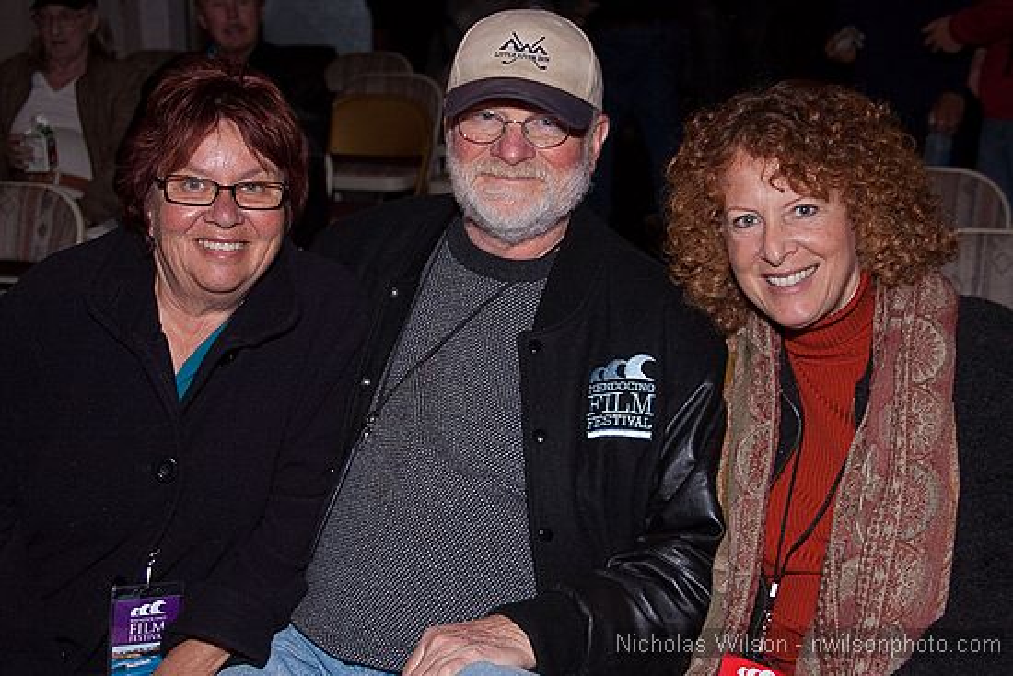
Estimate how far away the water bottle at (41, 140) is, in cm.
464.1
